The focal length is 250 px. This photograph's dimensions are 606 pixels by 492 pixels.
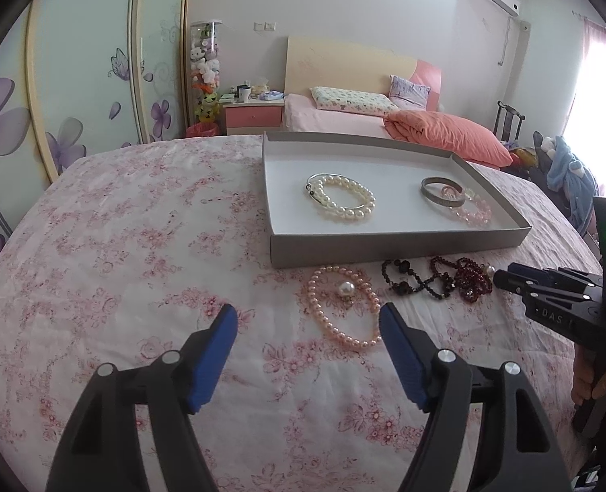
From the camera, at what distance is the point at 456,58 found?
1.57 meters

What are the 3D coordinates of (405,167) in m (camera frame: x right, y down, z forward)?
(0.153, -0.118, 0.336)

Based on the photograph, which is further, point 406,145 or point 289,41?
point 289,41

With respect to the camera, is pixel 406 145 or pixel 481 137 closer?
pixel 406 145

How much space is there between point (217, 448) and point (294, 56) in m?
2.20

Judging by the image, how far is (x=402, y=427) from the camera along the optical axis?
108mm

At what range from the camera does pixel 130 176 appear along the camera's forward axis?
273mm

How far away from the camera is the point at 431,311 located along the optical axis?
168 mm

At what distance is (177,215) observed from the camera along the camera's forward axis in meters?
0.22

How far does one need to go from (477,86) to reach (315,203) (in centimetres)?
299.1

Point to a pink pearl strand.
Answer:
[342, 305]

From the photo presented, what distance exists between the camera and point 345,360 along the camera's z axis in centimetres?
13.9

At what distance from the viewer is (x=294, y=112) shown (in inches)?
57.56

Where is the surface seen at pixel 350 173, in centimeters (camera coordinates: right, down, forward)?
(6.0, -9.2, 30.0)

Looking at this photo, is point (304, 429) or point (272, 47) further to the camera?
point (272, 47)

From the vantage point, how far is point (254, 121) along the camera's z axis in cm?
169.0

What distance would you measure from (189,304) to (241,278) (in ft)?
0.14

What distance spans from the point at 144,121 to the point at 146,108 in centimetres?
9.6
